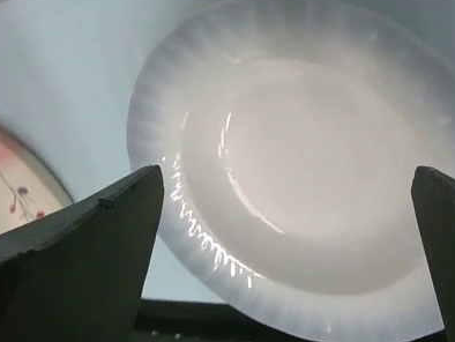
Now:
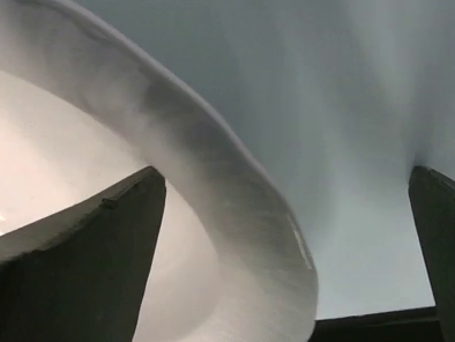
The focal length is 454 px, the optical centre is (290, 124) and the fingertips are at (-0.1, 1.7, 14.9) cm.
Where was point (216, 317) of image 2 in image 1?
[412, 278]
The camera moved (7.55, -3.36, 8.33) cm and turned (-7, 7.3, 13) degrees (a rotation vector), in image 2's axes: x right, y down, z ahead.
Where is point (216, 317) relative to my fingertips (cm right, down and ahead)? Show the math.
In image 1: (412, 278)
Lens distortion: small
Without the rotation = (412, 278) rotated by (7, -7.3, -13) degrees = (373, 192)
Disparity in x = 373 - 216 = 157 px
Pixels from centre = 373 - 290 = 83 px
Depth = (focal length * move right - pixels from centre * move ahead) / disparity = (454 * 7.55 - 83 * 8.33) / 157 = (3427.7 - 691.39) / 157 = 2736.31 / 157 = 17.4 cm
Right of the camera = (x - centre x) * depth / focal length = (216 - 290) * 17.4 / 454 = -2.8 cm
Down from the camera = (y - centre y) * depth / focal length = (317 - 124) * 17.4 / 454 = 7.4 cm
Offset = (right, down, depth) - fingertips = (-2.8, 7.4, 17.4) - (-0.1, 1.7, 14.9) = (-2.7, 5.7, 2.5) cm
Between the fingers? no
